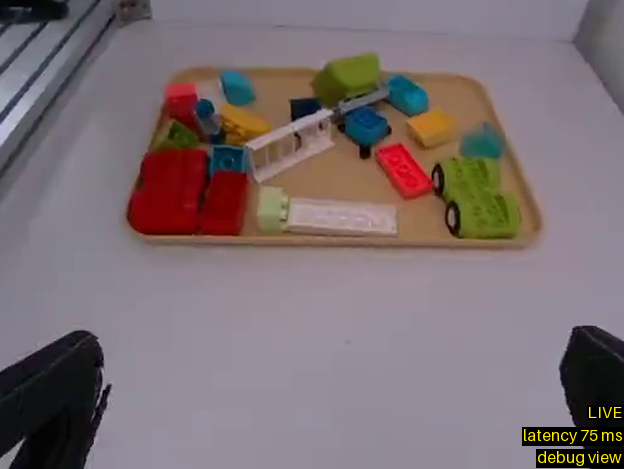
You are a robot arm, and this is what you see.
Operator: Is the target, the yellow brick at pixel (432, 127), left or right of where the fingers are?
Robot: right
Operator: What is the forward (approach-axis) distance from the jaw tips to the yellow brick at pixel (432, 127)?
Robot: 41.7 centimeters
